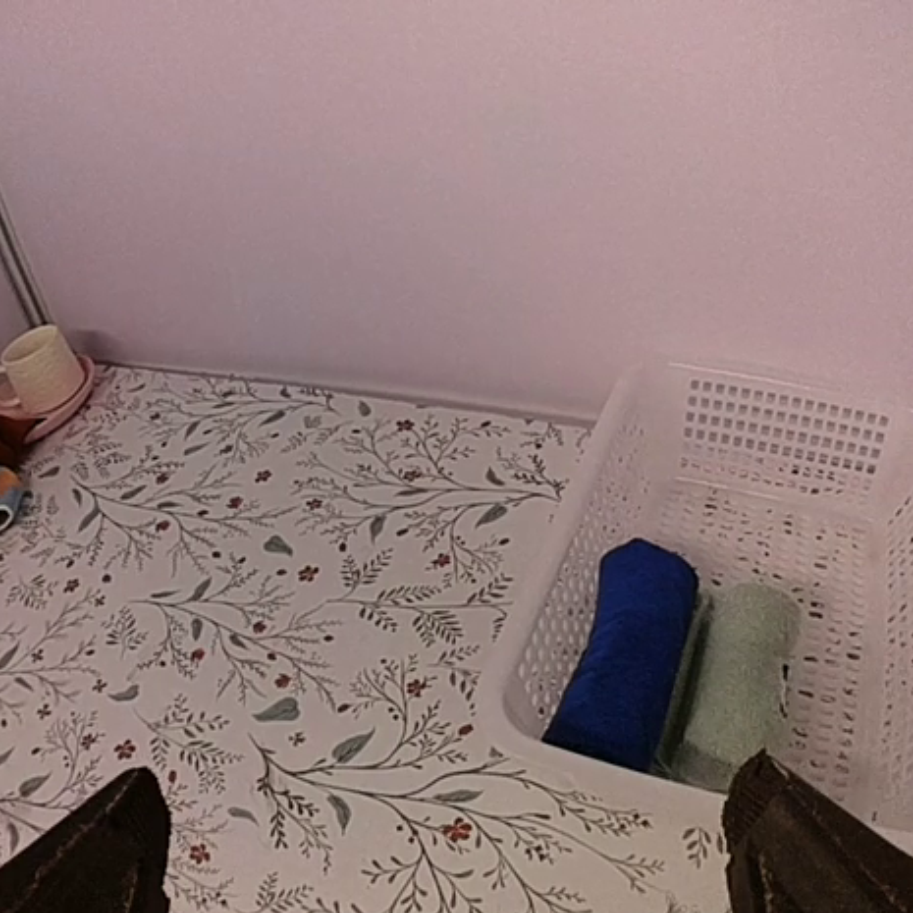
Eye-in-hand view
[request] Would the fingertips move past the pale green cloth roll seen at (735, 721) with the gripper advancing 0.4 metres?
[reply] yes
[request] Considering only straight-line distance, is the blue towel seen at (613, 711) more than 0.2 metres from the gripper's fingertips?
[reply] yes
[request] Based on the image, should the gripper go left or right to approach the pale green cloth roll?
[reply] right
